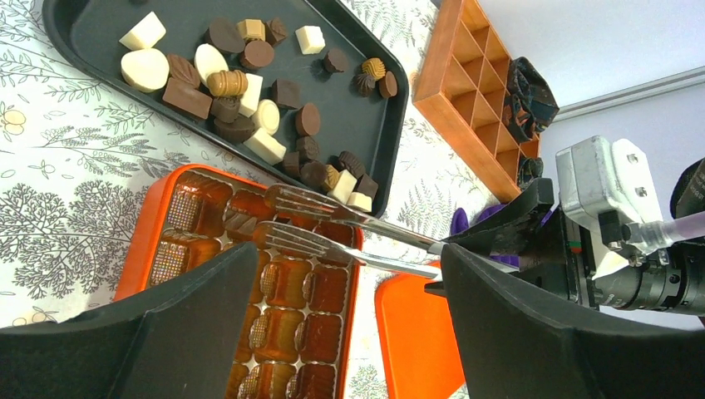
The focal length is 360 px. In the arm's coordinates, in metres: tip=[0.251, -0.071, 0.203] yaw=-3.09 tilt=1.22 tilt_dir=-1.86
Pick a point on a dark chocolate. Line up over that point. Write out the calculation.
Dark chocolate: pixel (307, 115)
Going straight down, the gripper lands at: (188, 262)
Offset right in the image ≈ 0.098 m
Offset up in the image ≈ 0.155 m
Image right, in the arm's axes = (cos(yaw), sin(yaw)) = (cos(-3.09), sin(-3.09)) = (-0.999, -0.052)
Image up, in the arm's axes = (-sin(yaw), cos(yaw)) = (0.052, -0.999)
Move = offset right * image right + offset up * image up = 0.098 * (-0.999, -0.052) + 0.155 * (0.052, -0.999) = (-0.090, -0.160) m
Target = tip + move = (0.251, -0.071) + (-0.090, -0.160) = (0.161, -0.231) m
Distance to move = sqrt((-0.090)^2 + (-0.160)^2) = 0.184 m
Already lined up (within 0.02 m)? 0.184 >= 0.02, so no
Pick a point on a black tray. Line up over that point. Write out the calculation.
Black tray: pixel (86, 24)
Going straight down, the gripper lands at: (188, 262)
Offset right in the image ≈ -0.091 m
Offset up in the image ≈ 0.171 m
Image right, in the arm's axes = (cos(yaw), sin(yaw)) = (cos(-3.09), sin(-3.09)) = (-0.999, -0.052)
Image up, in the arm's axes = (-sin(yaw), cos(yaw)) = (0.052, -0.999)
Move = offset right * image right + offset up * image up = -0.091 * (-0.999, -0.052) + 0.171 * (0.052, -0.999) = (0.100, -0.166) m
Target = tip + move = (0.251, -0.071) + (0.100, -0.166) = (0.351, -0.237) m
Distance to move = sqrt(0.100^2 + (-0.166)^2) = 0.194 m
Already lined up (within 0.02 m)? 0.194 >= 0.02, so no
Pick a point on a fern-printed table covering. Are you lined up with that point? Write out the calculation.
Fern-printed table covering: pixel (89, 145)
Going straight down, the gripper lands at: (188, 262)
Offset right in the image ≈ -0.078 m
Offset up in the image ≈ 0.080 m
Image right, in the arm's axes = (cos(yaw), sin(yaw)) = (cos(-3.09), sin(-3.09)) = (-0.999, -0.052)
Image up, in the arm's axes = (-sin(yaw), cos(yaw)) = (0.052, -0.999)
Move = offset right * image right + offset up * image up = -0.078 * (-0.999, -0.052) + 0.080 * (0.052, -0.999) = (0.082, -0.076) m
Target = tip + move = (0.251, -0.071) + (0.082, -0.076) = (0.333, -0.147) m
Distance to move = sqrt(0.082^2 + (-0.076)^2) = 0.112 m
Lined up (within 0.02 m)? 0.112 >= 0.02, so no
